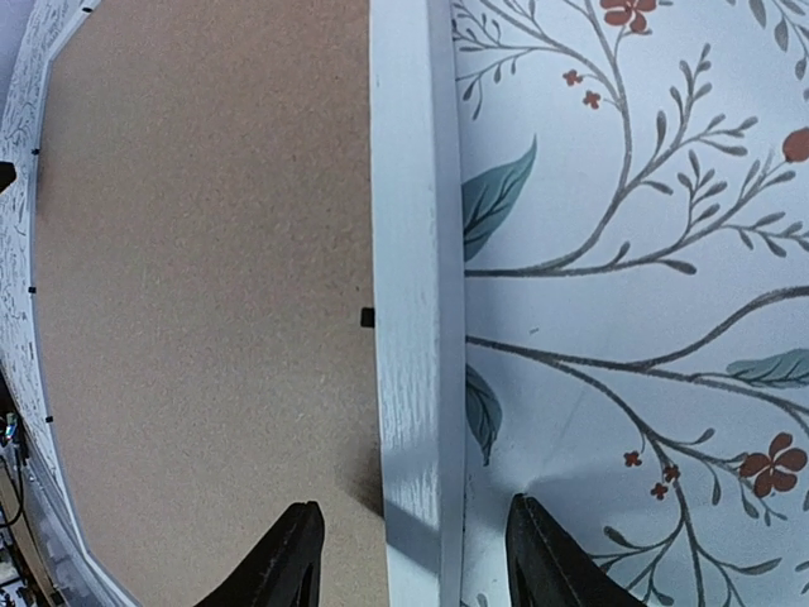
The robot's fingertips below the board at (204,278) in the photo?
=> Yes.
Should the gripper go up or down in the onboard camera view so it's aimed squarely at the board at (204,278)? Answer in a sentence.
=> Aiming the end effector at the board at (204,278) requires, in the camera image, a move up.
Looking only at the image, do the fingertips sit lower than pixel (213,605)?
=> No.
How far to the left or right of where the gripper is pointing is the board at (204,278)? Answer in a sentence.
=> In the left-right direction, the board at (204,278) is displaced from the claw by 2.7 inches to the left.
